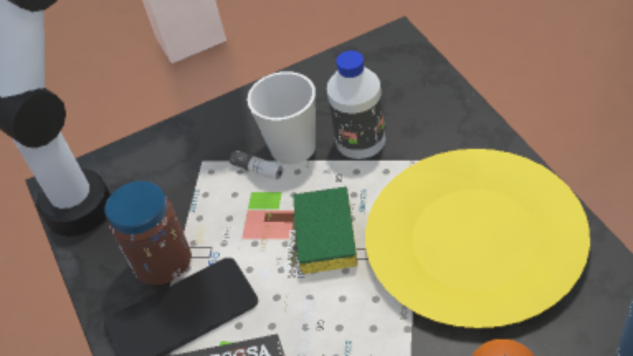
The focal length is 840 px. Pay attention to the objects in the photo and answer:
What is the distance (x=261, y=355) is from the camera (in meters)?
0.786

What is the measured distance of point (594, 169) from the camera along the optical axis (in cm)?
205.2

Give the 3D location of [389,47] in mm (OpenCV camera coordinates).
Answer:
(98, -175, 1139)

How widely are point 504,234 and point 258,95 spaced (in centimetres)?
32.8

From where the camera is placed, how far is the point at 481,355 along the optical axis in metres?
0.757

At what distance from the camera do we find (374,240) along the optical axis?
912 millimetres

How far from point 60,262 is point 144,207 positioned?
17.3 cm

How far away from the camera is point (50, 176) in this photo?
36.87 inches

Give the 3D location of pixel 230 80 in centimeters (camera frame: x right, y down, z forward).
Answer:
(-24.5, -27.8, 244.5)

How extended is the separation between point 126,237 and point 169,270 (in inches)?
2.76

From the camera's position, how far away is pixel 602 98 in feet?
7.233

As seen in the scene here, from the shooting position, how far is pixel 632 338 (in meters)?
0.728

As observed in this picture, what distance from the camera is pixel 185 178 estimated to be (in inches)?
40.62
